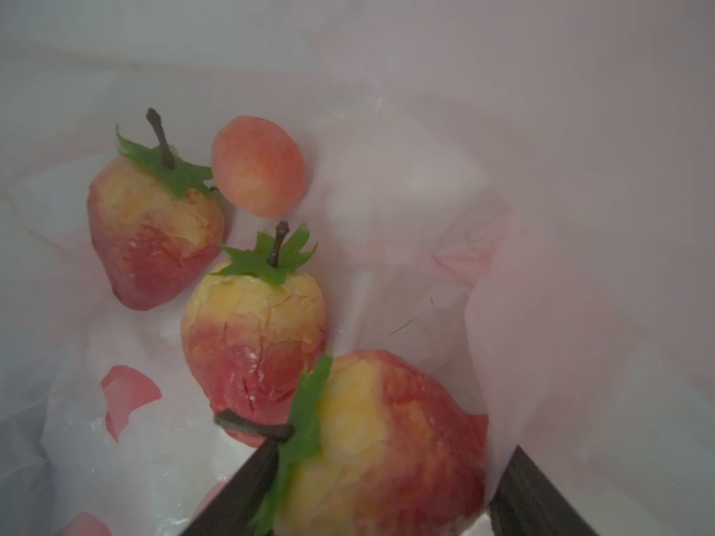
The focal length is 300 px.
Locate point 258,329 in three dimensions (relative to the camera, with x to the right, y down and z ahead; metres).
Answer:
(-0.035, 0.021, 0.107)

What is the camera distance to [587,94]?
0.416 ft

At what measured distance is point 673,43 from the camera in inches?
4.74

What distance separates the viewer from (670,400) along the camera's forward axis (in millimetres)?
109

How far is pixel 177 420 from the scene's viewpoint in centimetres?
16.1

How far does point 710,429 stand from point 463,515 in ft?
0.336

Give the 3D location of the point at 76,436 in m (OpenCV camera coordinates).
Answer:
(-0.170, 0.095, 0.182)

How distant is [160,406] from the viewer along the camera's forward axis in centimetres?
16.5

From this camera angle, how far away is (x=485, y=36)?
14.1cm

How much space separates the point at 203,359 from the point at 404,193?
0.353 feet

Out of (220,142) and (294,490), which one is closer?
(294,490)

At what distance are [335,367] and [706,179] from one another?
0.152 meters

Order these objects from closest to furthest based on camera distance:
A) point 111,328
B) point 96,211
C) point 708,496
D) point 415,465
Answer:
point 415,465
point 708,496
point 96,211
point 111,328

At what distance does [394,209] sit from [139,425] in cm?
18.1

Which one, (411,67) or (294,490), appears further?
(411,67)

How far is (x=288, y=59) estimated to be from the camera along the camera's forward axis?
169mm

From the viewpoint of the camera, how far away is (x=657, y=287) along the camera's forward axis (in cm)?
11.2

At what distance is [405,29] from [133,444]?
10.10 inches

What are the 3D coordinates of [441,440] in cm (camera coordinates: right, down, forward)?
(2.1, 4.1, 7.6)

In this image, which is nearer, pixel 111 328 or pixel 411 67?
pixel 411 67

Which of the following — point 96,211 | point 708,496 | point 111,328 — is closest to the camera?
point 708,496

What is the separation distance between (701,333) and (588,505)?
7.3cm

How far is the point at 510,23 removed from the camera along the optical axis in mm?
139
